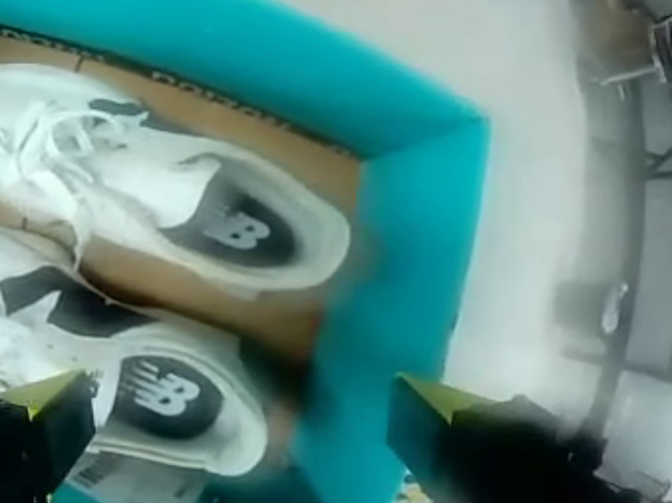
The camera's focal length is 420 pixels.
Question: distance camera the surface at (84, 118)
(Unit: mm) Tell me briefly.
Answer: The surface at (84, 118) lies at roughly 187mm from the camera.

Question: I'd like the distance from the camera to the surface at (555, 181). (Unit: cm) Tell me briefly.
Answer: Measured from the camera, the surface at (555, 181) is 174.6cm away.

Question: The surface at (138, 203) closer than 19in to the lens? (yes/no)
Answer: yes

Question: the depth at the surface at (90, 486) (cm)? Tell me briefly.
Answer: Looking through the camera, the surface at (90, 486) is about 18.6cm away.

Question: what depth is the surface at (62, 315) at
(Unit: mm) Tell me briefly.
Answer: The surface at (62, 315) appears at a camera distance of 197mm.

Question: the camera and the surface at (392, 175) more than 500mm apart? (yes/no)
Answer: no

